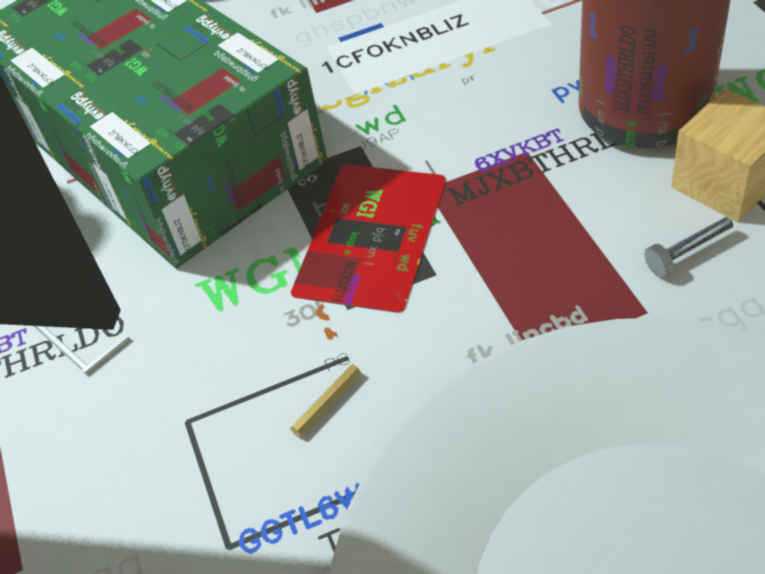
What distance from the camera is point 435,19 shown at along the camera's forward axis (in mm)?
588

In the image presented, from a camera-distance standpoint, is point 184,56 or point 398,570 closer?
point 398,570

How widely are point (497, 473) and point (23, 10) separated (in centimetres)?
34.3

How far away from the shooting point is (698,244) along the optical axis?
45.4cm

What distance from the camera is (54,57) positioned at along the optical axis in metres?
0.507

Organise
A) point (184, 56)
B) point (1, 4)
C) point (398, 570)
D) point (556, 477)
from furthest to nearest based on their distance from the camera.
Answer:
1. point (1, 4)
2. point (184, 56)
3. point (556, 477)
4. point (398, 570)

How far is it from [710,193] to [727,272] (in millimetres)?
40

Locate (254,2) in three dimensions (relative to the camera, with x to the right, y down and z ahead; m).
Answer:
(-0.076, -0.169, 0.619)

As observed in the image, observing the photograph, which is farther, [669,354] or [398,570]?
[669,354]

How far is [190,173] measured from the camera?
46.4 cm

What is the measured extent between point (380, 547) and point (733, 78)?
1.016 feet

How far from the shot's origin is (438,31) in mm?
581

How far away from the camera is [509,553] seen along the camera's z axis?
0.379 meters

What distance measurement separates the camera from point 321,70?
22.51 inches

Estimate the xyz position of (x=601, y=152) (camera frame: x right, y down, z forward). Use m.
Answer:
(0.107, -0.066, 0.507)

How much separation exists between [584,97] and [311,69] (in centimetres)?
15.6

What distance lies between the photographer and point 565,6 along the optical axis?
58.2 cm

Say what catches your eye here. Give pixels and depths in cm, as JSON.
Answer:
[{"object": "box", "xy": [162, 111], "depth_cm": 47.1}, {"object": "card", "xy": [370, 238], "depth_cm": 48.8}]
